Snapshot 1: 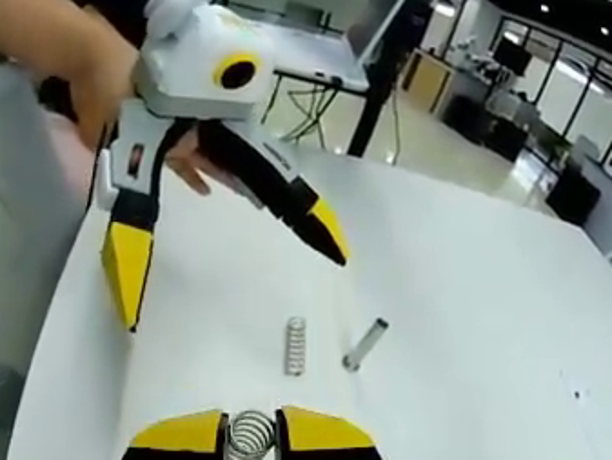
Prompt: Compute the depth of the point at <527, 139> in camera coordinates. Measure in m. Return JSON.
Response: {"value_m": 4.98}

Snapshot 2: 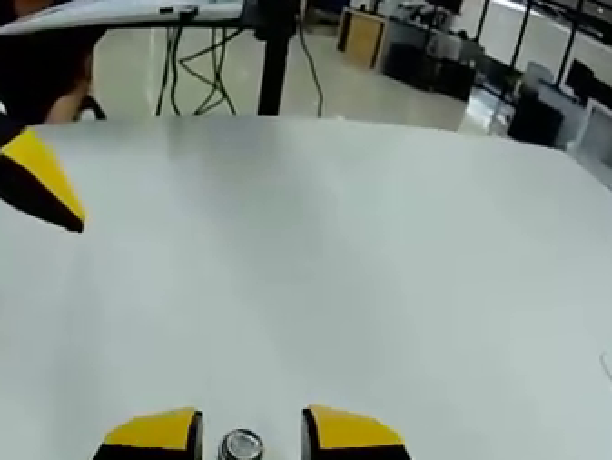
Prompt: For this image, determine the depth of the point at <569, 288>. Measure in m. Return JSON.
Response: {"value_m": 0.34}

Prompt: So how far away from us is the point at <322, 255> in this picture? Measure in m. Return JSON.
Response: {"value_m": 0.30}

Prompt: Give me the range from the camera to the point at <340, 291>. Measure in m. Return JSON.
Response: {"value_m": 0.27}

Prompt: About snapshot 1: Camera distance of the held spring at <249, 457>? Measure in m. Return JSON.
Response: {"value_m": 0.11}

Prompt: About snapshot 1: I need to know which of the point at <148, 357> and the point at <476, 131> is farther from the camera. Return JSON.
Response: {"value": "point at <476, 131>"}

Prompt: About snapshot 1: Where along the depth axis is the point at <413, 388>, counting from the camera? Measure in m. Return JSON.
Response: {"value_m": 0.31}

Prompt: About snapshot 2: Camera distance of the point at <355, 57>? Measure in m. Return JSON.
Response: {"value_m": 5.04}

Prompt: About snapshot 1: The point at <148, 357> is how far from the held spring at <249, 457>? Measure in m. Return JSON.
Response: {"value_m": 0.17}

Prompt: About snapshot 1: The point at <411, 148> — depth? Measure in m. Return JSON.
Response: {"value_m": 3.61}

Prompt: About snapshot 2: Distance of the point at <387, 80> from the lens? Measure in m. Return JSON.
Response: {"value_m": 4.76}

